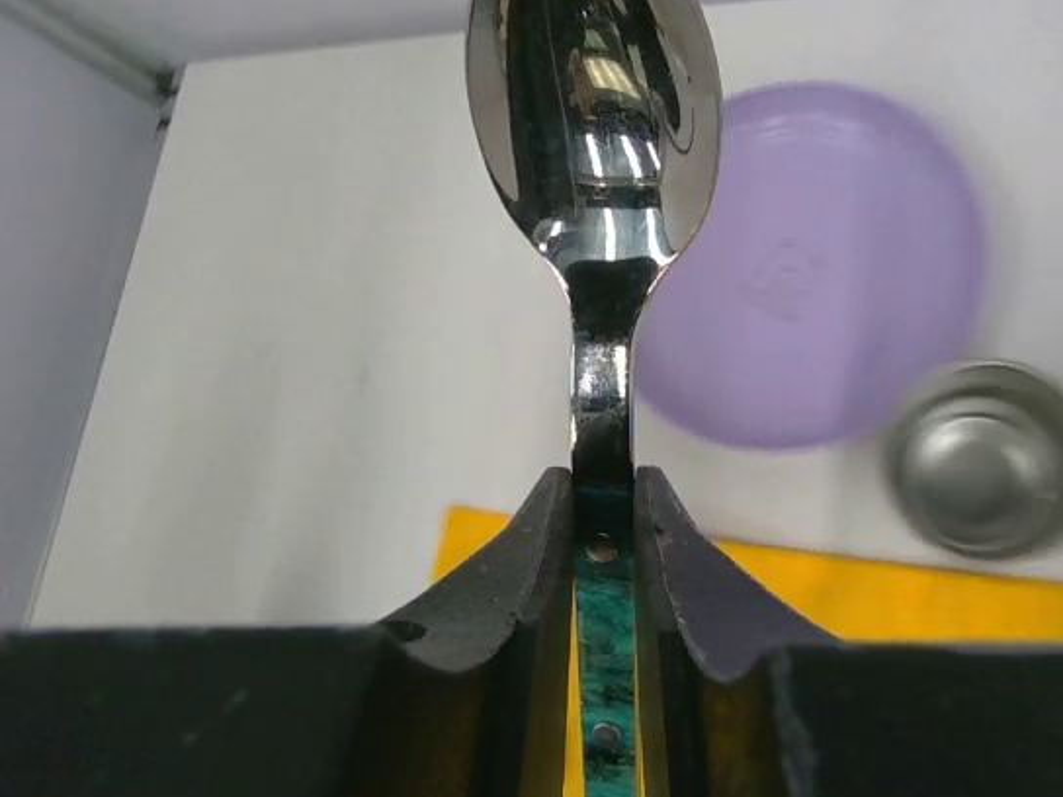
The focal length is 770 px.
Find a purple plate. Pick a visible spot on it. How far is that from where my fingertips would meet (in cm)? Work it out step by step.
Where the fingertips would meet: at (605, 483), depth ~ 14.9 cm
Purple plate: at (831, 274), depth ~ 40.0 cm
Forward = object depth - fingertip depth = 40.0 - 14.9 = 25.1 cm
Right of the fingertips ~ 11.1 cm
Down from the fingertips ~ -7.5 cm
Total distance = sqrt(forward**2 + right**2 + down**2) = sqrt(25.1**2 + 11.1**2 + (-7.5)**2) = 28.5 cm
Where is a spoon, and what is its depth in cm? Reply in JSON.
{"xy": [593, 75], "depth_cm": 12.0}
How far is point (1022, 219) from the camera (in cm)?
37.6
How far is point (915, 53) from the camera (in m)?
0.417
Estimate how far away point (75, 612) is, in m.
0.541
